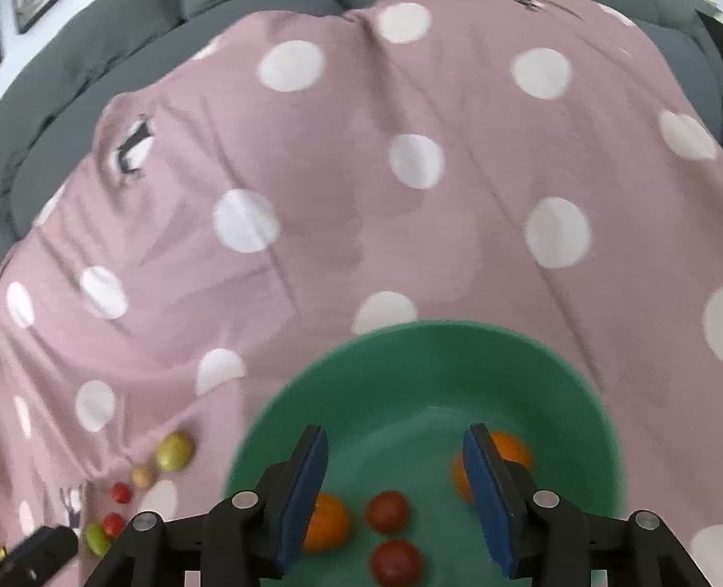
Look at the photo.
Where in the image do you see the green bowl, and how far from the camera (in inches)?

(377, 361), 9.1 in

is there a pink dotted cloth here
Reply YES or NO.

YES

